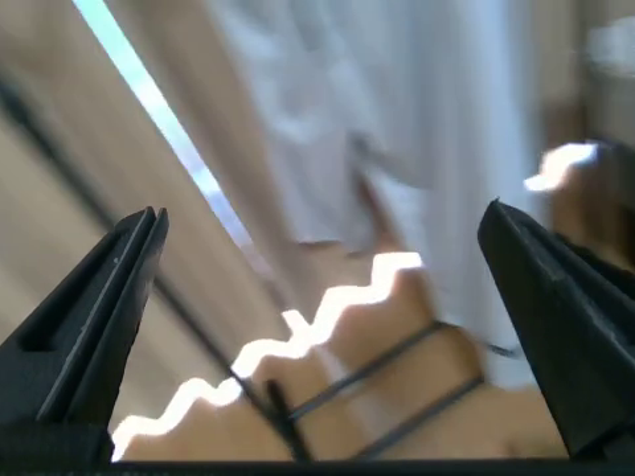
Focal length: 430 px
How much distance separates the camera from the spot at (x=266, y=336)?
a: 179.3 centimetres
b: 52.8 centimetres
c: 97.3 centimetres
d: 28.6 centimetres
c

What is the distance between the camera and the spot at (x=222, y=222)?
a: 79.3 centimetres
b: 139.3 centimetres
a

What distance is the spot at (x=326, y=300) from the camera at?
a: 55.0 centimetres
b: 181.7 centimetres
c: 99.9 centimetres
c

Which is closer to where the photo was taken from, the spot at (x=344, y=417) or the spot at (x=368, y=315)?
a: the spot at (x=344, y=417)
b: the spot at (x=368, y=315)
a

What's the camera depth reading for the spot at (x=207, y=364)?
a: 93.9 centimetres
b: 165.4 centimetres
a

Need depth of the spot at (x=257, y=421) from the camera.
a: 30.1 centimetres
b: 53.2 centimetres
c: 94.0 centimetres
d: 166.2 centimetres
c

what's the real distance the spot at (x=344, y=417) to the spot at (x=368, y=315)
a: 25.1 centimetres
b: 2.4 centimetres
c: 11.5 centimetres
d: 5.3 centimetres
a

